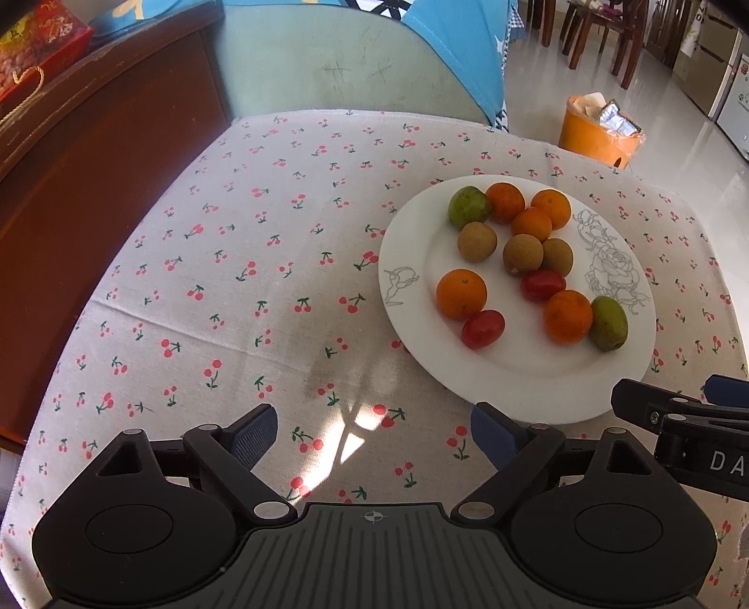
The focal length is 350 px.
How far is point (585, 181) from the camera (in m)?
0.29
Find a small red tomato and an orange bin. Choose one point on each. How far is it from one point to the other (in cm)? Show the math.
Small red tomato: at (482, 328), depth ≈ 19.1 cm
Orange bin: at (581, 136), depth ≈ 58.2 cm
Offset across the image ≈ 56.3 cm
Depth offset = 58.2 - 19.1 = 39.1 cm
Distance = √(offset across the image² + depth offset²) = √(56.3² + 39.1²) = 68.5 cm
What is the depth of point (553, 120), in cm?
106.0
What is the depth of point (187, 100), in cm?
28.5
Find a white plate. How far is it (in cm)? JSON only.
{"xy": [529, 377], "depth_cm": 18.3}
